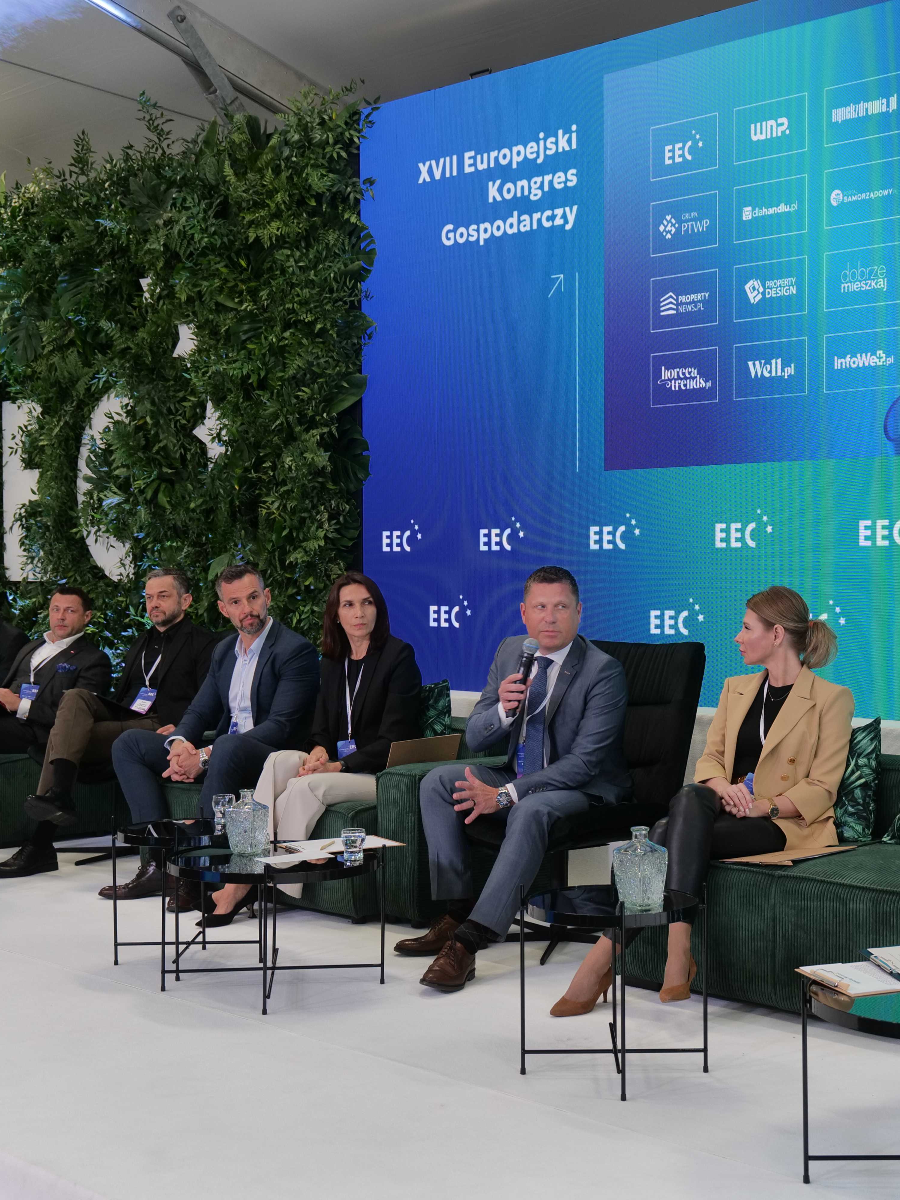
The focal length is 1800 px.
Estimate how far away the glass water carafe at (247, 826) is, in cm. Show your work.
Edge pixels: (246, 789), (250, 854)
Physical span ≈ 19.1 cm
Span in pixels = √((250 - 246)² + (854 - 789)²) = 65 px
Distance = focal length × physical span / span in pixels = 1800 × 19.1 / 65 = 528.9 cm
